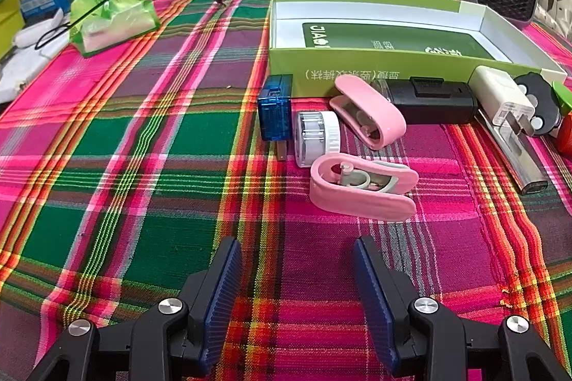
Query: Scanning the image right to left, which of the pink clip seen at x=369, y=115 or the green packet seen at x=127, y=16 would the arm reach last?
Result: the green packet
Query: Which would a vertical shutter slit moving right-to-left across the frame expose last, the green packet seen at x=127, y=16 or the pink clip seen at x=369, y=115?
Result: the green packet
